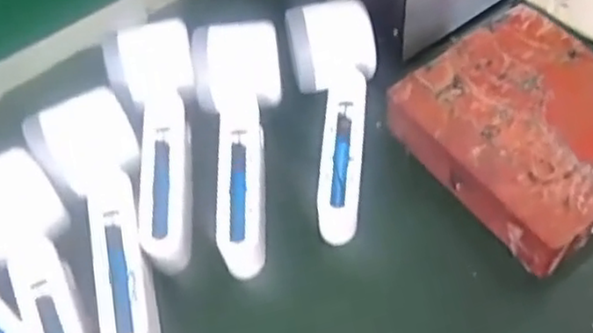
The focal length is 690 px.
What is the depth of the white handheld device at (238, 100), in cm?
43.2
